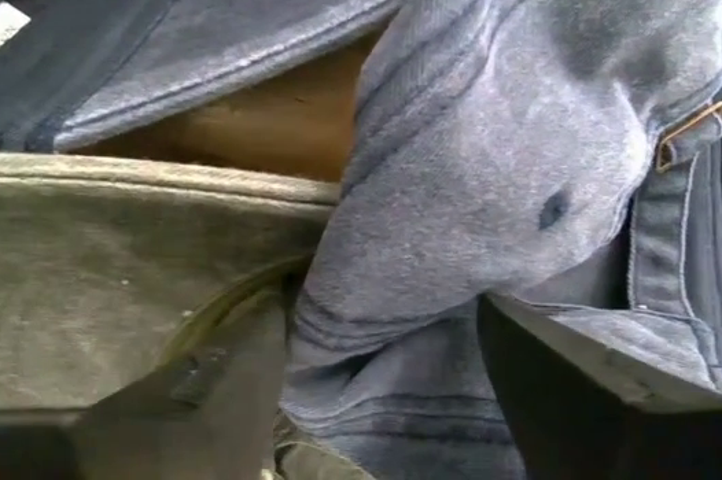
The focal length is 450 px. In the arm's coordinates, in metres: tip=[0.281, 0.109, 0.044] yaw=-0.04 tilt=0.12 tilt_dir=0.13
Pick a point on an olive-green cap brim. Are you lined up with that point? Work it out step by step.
Olive-green cap brim: at (51, 283)
Going straight down, the gripper lands at: (389, 308)
Error right in the image ≈ -0.075 m
Error up in the image ≈ 0.012 m
Image right, in the arm's axes = (cos(yaw), sin(yaw)) = (cos(-0.04), sin(-0.04)) = (0.999, -0.040)
Image up, in the arm's axes = (-sin(yaw), cos(yaw)) = (0.040, 0.999)
Move = error right × image right + error up × image up = -0.075 × (0.999, -0.040) + 0.012 × (0.040, 0.999) = (-0.074, 0.015) m
Goal = tip + move = (0.281, 0.109) + (-0.074, 0.015) = (0.207, 0.124) m
Distance to move = √((-0.074)² + 0.015²) = 0.076 m
Lined up (within 0.02 m)? 0.076 ≥ 0.02, so no
